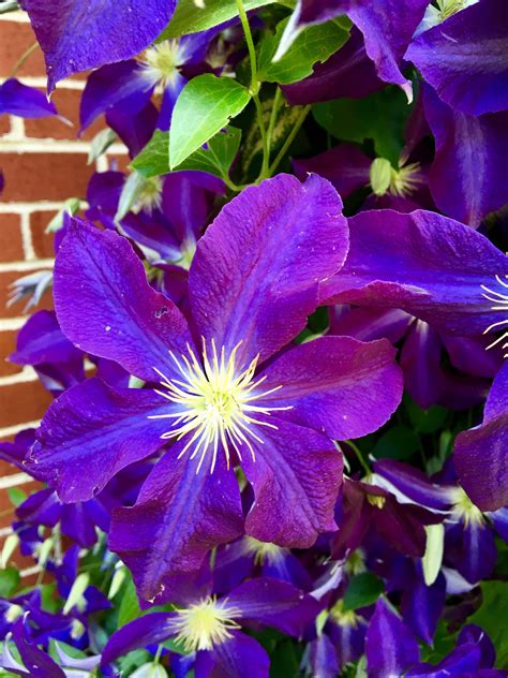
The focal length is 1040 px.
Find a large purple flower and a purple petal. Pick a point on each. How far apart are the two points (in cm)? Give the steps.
Large purple flower: pixel (214, 381), depth ≈ 32.0 cm
Purple petal: pixel (266, 264), depth ≈ 29.3 cm
Difference in the image plane ≈ 3.7 cm
Depth difference = 32.0 - 29.3 = 2.7 cm
Distance = √(difference in the image plane² + depth difference²) = √(3.7² + 2.7²) = 4.6 cm
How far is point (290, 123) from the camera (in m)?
0.375
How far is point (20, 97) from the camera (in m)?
0.428
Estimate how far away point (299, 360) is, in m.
0.300
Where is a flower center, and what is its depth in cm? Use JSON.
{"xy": [215, 403], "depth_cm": 32.0}
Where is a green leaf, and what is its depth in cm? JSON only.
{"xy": [194, 161], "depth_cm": 34.5}
